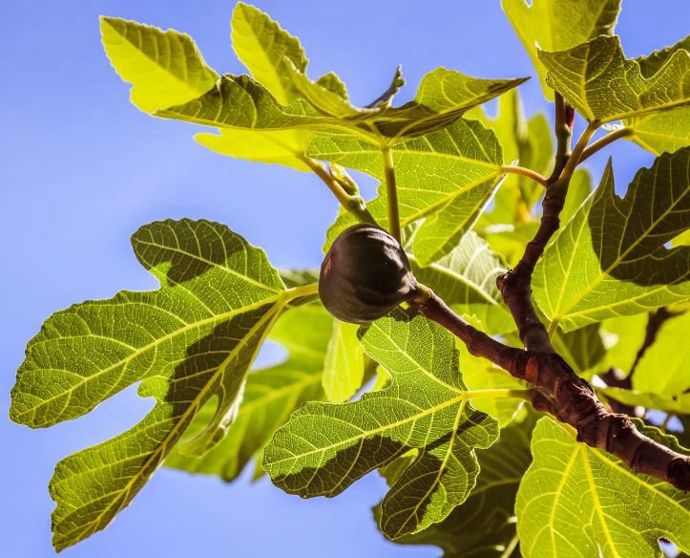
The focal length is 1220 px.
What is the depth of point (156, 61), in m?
0.586
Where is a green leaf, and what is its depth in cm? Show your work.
Position in the image: (330, 110)
Opposite edges: (156, 113), (522, 81)
Span in pixels = √((522 − 156)² + (113 − 81)²) = 367 px
Actual span ≈ 15.3 cm
Depth = focal length × actual span / span in pixels = 1220 × 15.3 / 367 = 50.9 cm
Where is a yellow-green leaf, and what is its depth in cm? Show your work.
Position in the image: (156, 63)
Opposite edges: (100, 29), (204, 92)
Span in pixels = √((204 − 100)² + (92 − 29)²) = 122 px
Actual span ≈ 5.8 cm
Depth = focal length × actual span / span in pixels = 1220 × 5.8 / 122 = 58.0 cm
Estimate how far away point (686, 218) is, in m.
0.533
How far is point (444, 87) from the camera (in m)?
0.513
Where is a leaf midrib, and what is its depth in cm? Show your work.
Position in the image: (144, 351)
Opposite edges: (14, 418), (283, 291)
Span in pixels = √((283 − 14)² + (418 − 291)²) = 297 px
Actual span ≈ 13.5 cm
Depth = focal length × actual span / span in pixels = 1220 × 13.5 / 297 = 55.5 cm
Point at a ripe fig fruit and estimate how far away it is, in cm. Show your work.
Position in the image: (365, 275)
Opposite edges: (339, 318), (388, 234)
Span in pixels = √((388 − 339)² + (318 − 234)²) = 97 px
Actual span ≈ 4.1 cm
Depth = focal length × actual span / span in pixels = 1220 × 4.1 / 97 = 51.6 cm
